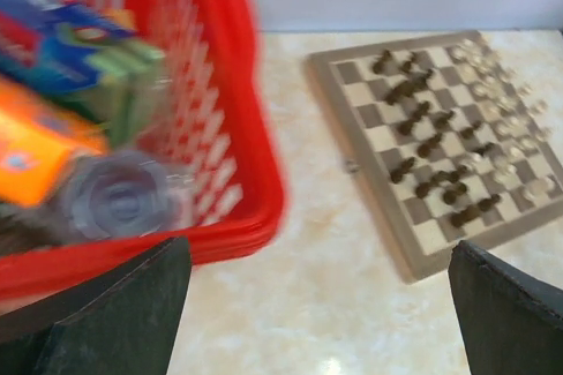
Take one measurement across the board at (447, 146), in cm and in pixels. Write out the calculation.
True size ≈ 29.0 cm
Edge pixels: (398, 41), (495, 246)
Size in pixels = √((495 - 398)² + (246 - 41)²) = 227 px
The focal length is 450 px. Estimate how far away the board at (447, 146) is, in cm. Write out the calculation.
Distance from the camera = focal length × true size / size in pixels = 450 × 29.0 / 227 = 57.5 cm
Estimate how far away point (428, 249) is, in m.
0.480
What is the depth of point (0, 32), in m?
0.301
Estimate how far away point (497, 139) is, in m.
0.580
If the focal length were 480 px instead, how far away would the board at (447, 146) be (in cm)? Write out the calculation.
Distance from the camera = focal length × true size / size in pixels = 480 × 29.0 / 227 = 61.3 cm
